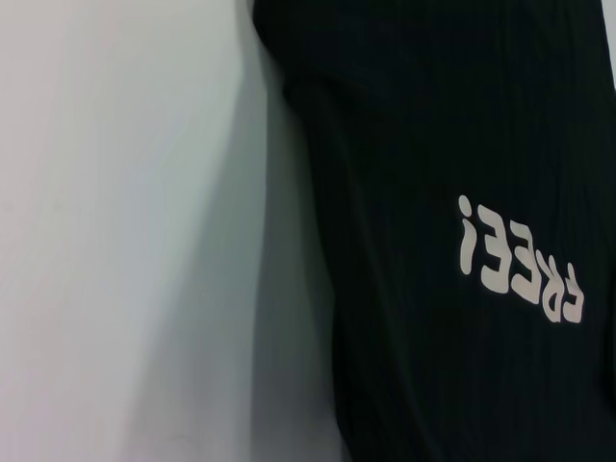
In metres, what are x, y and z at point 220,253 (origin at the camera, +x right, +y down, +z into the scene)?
(-0.029, 0.007, 0.211)

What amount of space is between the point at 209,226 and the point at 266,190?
1.37 inches

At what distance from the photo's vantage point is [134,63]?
202mm

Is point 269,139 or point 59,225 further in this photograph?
point 269,139

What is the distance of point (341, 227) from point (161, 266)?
84 mm

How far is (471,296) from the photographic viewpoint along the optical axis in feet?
1.056

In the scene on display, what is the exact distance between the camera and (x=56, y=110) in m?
0.178

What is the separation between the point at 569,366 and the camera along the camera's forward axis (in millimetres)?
392

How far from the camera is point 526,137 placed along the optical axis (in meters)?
0.428

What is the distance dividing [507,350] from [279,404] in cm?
17.5

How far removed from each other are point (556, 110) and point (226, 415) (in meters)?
0.401

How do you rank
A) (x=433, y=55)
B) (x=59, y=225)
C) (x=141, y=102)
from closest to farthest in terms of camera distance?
(x=59, y=225) < (x=141, y=102) < (x=433, y=55)

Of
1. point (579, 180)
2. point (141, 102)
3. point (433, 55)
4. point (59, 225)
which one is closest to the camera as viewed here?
point (59, 225)

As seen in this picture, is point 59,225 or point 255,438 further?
point 255,438

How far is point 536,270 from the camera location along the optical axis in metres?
0.386

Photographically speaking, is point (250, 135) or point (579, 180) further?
point (579, 180)

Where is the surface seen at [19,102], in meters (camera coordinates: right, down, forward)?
(-0.081, -0.038, 0.170)

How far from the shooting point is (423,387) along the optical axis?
0.274 metres

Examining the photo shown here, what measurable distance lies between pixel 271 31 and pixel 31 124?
0.119 m

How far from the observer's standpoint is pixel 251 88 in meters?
0.242

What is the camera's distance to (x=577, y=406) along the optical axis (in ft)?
1.274

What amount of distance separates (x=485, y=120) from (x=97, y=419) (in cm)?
30.9

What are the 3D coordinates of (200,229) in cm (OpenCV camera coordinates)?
(-3.6, -0.2, 20.7)
